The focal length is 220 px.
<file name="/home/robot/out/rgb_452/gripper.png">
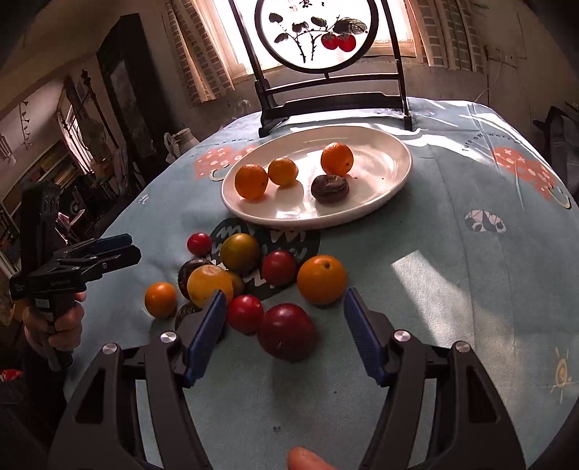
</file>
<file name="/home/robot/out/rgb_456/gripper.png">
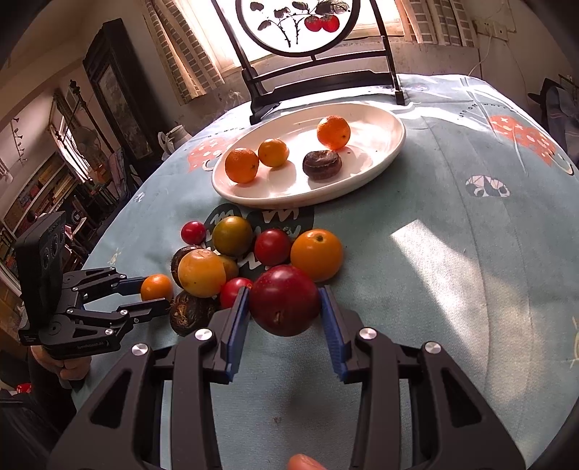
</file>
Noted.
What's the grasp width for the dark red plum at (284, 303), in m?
0.038
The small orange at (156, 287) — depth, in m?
0.185
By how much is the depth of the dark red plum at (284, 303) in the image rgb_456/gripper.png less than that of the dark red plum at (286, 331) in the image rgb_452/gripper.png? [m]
0.026
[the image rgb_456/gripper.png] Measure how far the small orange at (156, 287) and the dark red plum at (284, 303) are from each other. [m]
0.149
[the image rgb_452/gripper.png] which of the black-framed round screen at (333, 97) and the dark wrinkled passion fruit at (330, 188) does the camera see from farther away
black-framed round screen
